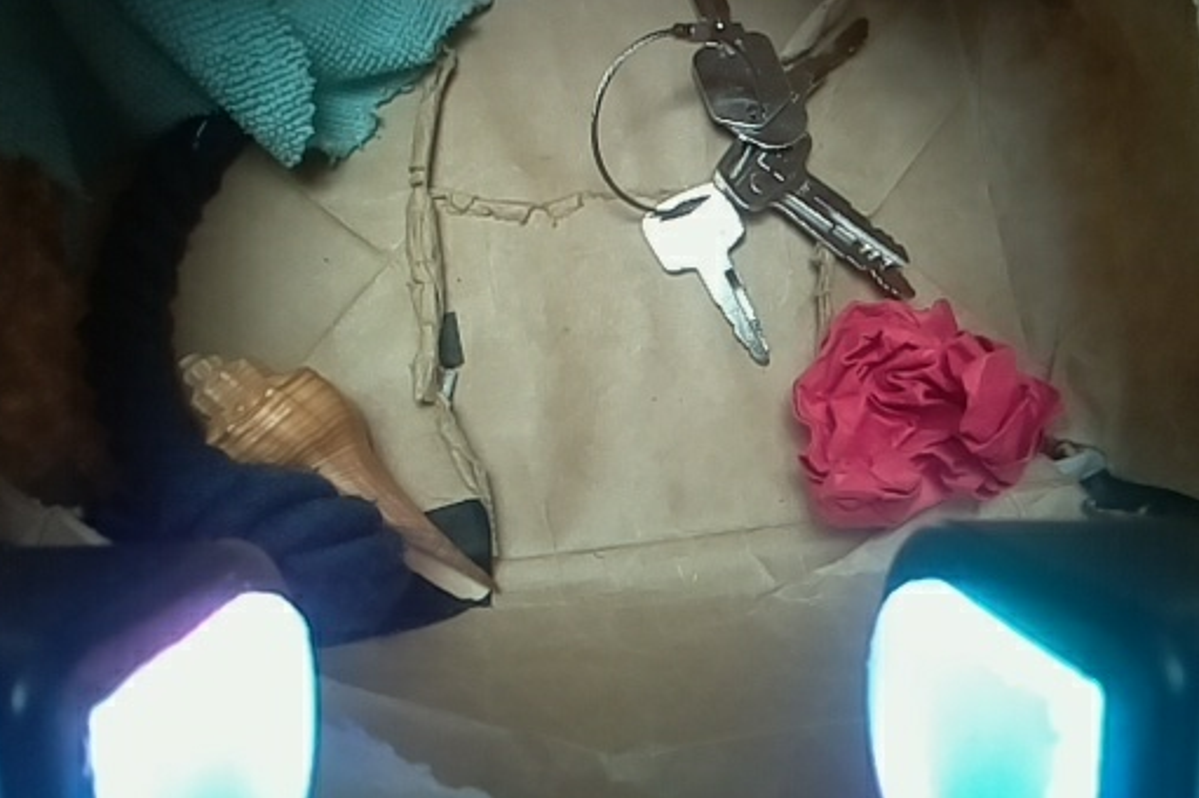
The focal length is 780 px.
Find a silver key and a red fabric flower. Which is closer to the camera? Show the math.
Silver key: pixel (693, 228), depth ≈ 20.8 cm
Red fabric flower: pixel (918, 411), depth ≈ 17.2 cm
Comparison: 17.2 < 20.8
Answer: red fabric flower
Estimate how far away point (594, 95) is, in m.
0.213
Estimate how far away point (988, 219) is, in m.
0.209
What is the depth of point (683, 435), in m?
0.200
